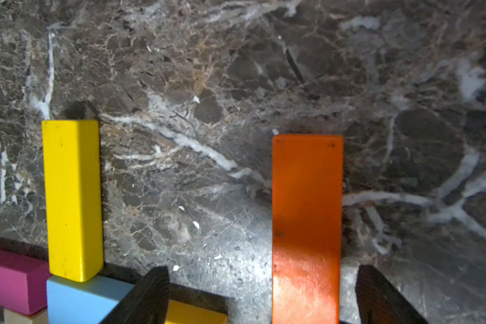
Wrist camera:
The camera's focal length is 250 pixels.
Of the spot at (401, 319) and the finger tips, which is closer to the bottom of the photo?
The spot at (401, 319).
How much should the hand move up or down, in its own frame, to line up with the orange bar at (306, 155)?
Up by 0.034 m.
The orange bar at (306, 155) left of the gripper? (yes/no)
No.
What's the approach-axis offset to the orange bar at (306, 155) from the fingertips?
0.027 m.
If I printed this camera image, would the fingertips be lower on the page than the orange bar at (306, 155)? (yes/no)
Yes.
